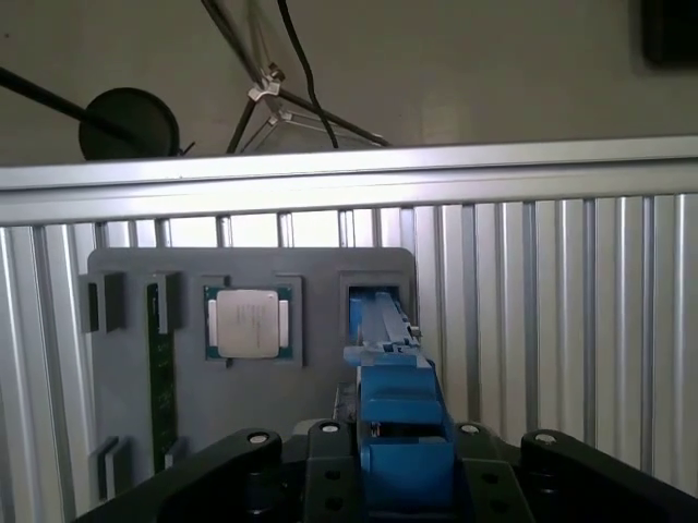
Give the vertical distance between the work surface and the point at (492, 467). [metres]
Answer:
Measured up from the work surface, the point at (492, 467) is at 0.193 meters.
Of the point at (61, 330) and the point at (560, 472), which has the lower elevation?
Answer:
The one that's lower is the point at (61, 330).
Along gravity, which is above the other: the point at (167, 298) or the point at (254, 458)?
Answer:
The one that's higher is the point at (254, 458).
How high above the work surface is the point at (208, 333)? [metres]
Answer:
Relative to the work surface, the height of the point at (208, 333) is 0.017 meters.
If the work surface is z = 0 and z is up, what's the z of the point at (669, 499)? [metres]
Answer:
Relative to the work surface, the height of the point at (669, 499) is 0.203 meters.
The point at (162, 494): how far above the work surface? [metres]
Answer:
Measured up from the work surface, the point at (162, 494) is at 0.200 meters.
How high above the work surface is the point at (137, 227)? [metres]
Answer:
Measured up from the work surface, the point at (137, 227) is at 0.000 meters.
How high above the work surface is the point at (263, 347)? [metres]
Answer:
Relative to the work surface, the height of the point at (263, 347) is 0.020 meters.
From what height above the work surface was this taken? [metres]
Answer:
The lens's height over the work surface is 0.283 meters.
